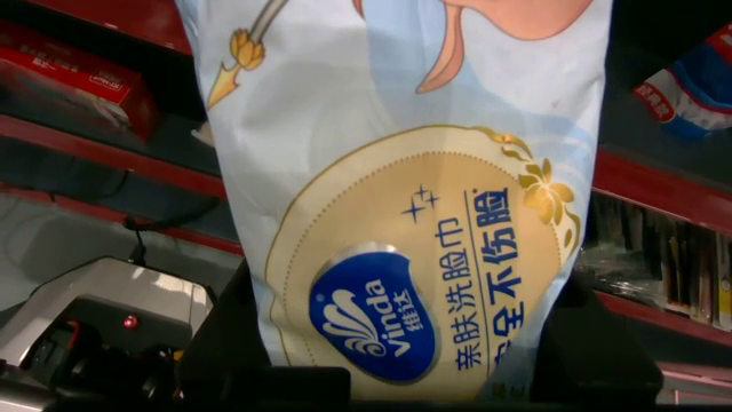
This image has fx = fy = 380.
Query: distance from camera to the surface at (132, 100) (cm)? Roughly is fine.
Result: Roughly 59 cm from the viewpoint.
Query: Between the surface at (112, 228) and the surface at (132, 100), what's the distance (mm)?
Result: approx 629 mm
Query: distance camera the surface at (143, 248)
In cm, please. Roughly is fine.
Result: Looks like 105 cm.
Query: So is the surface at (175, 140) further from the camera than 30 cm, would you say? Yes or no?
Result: yes
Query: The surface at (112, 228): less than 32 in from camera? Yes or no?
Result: no
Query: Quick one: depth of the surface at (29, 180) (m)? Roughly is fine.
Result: 0.97 m from the camera.
